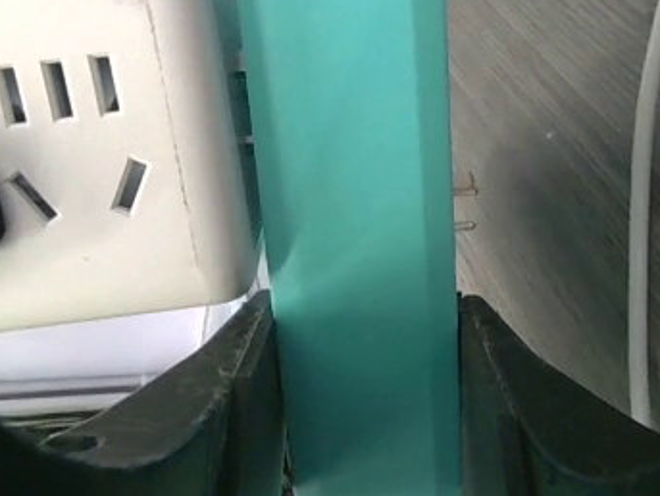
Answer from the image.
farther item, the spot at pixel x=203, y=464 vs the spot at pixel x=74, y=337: The spot at pixel x=74, y=337.
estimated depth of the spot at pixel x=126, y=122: 101 mm.
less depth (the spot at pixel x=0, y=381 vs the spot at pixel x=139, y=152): The spot at pixel x=139, y=152.
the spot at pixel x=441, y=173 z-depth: 115 mm.
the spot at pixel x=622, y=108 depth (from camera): 169 mm.
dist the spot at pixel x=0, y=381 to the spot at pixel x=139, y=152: 663 mm.
